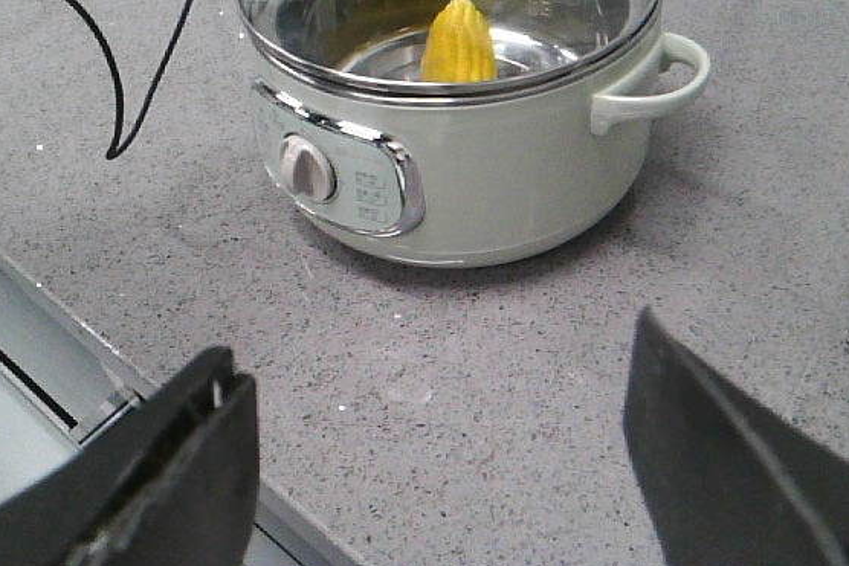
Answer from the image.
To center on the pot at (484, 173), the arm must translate right.
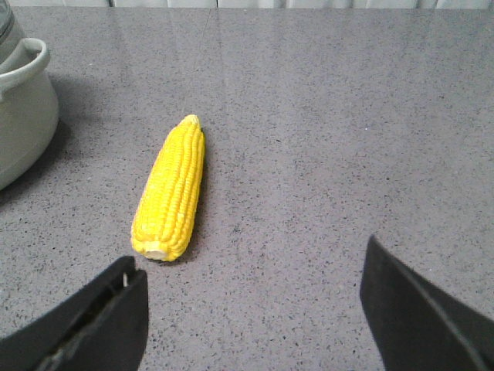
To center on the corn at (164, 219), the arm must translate left.
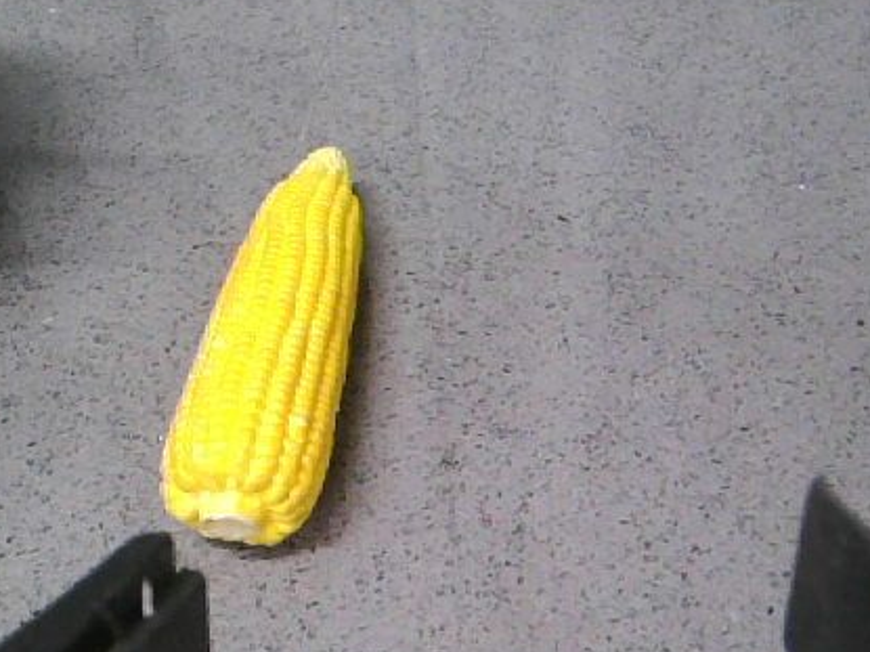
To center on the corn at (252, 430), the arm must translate left.
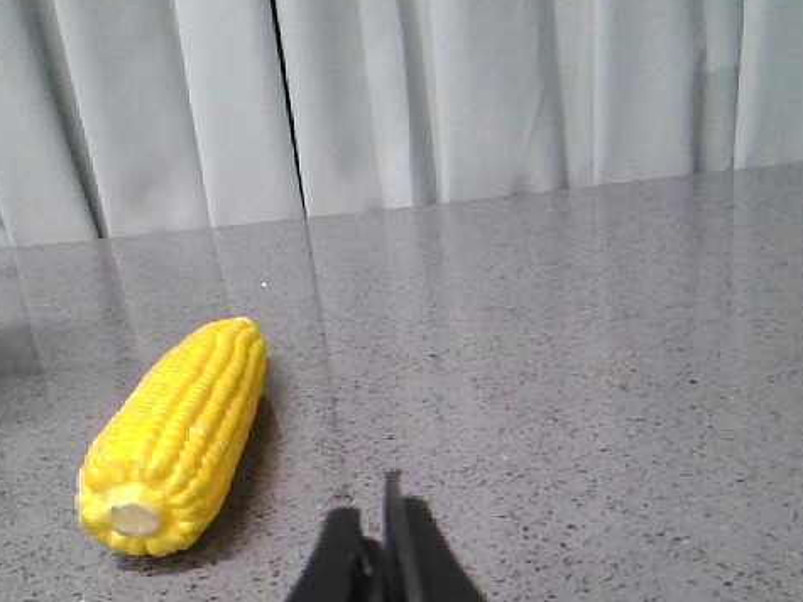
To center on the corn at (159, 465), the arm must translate left.
